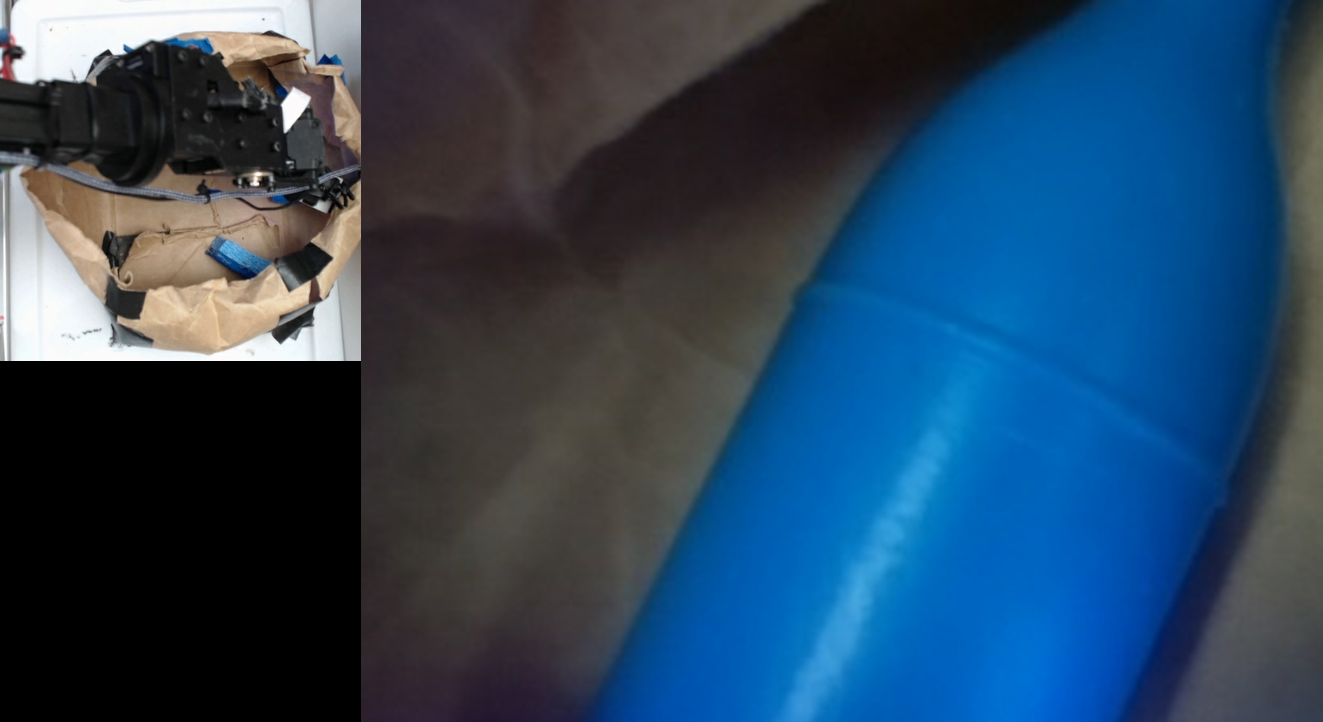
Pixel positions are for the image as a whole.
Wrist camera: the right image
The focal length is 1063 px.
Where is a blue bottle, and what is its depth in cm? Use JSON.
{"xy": [966, 528], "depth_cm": 6.6}
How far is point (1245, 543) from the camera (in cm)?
8.5
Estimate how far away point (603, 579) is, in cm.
8.4
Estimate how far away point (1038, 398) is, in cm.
6.7
